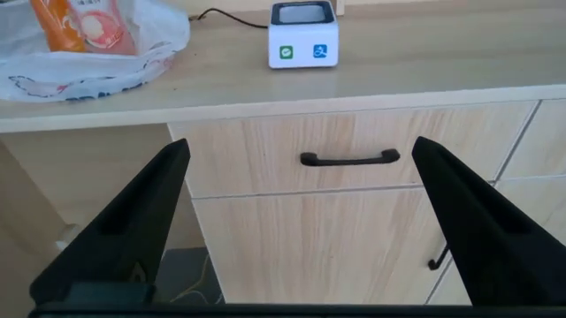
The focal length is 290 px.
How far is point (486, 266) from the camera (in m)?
0.079
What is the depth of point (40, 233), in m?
1.035
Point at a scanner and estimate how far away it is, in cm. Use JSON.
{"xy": [303, 44], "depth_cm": 39.2}
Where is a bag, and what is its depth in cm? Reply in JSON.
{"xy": [97, 71], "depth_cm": 36.5}
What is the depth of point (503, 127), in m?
0.405
